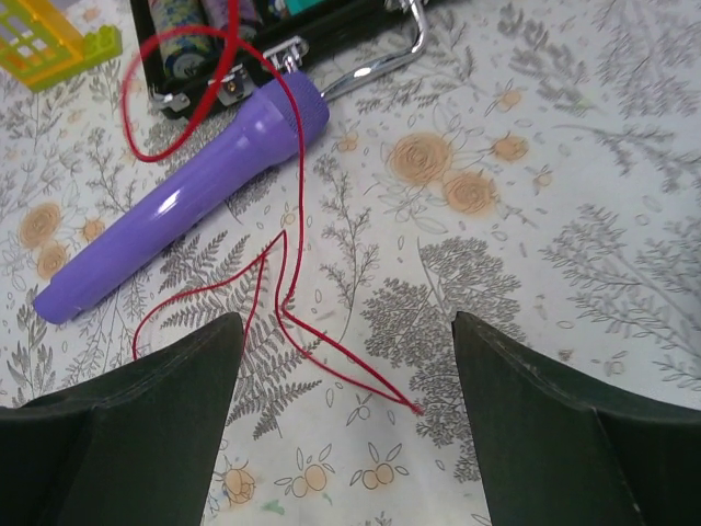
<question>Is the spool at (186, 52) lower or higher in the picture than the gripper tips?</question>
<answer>higher</answer>
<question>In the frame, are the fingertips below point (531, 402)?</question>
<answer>no</answer>
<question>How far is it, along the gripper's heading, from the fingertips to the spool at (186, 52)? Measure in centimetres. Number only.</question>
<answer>23.4</answer>
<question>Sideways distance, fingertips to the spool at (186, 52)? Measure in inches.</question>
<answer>left 4.6</answer>
